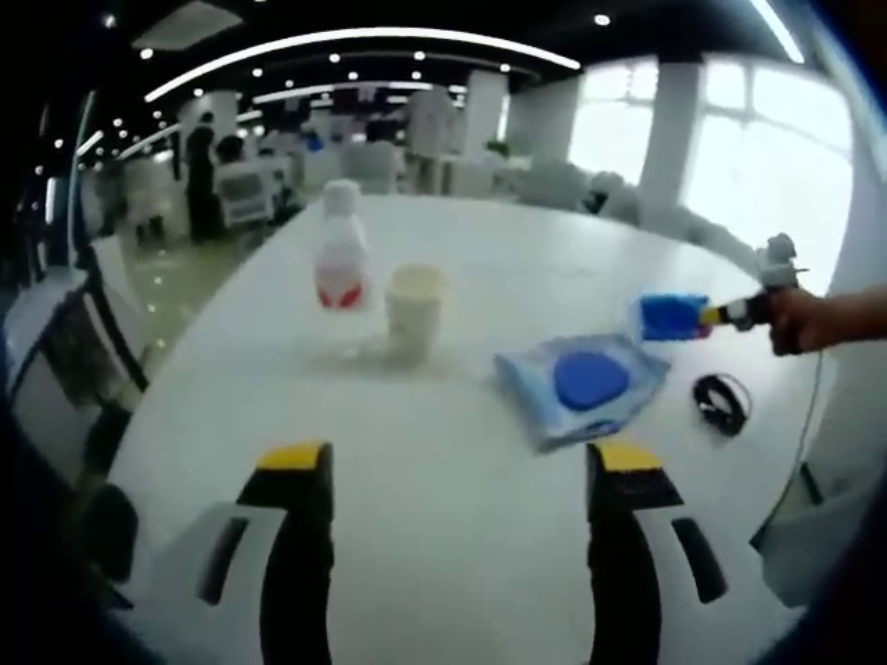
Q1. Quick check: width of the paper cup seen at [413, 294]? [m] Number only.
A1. 0.050

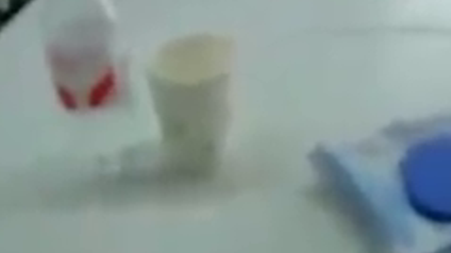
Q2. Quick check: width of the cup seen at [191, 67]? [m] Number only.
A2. 0.051

